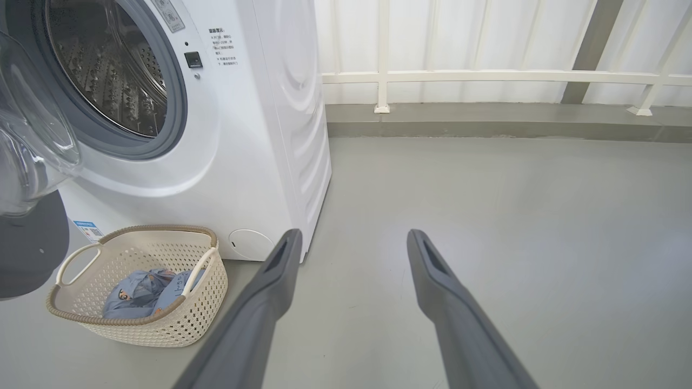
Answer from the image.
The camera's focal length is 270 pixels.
Tell me how wide the basket is. In m, please.
0.305 m or so.

In three-dimensional space, how far apart are the white railing located at x=428, y=73 and the basket located at x=176, y=247 in m?
Best guess: 1.073 m.

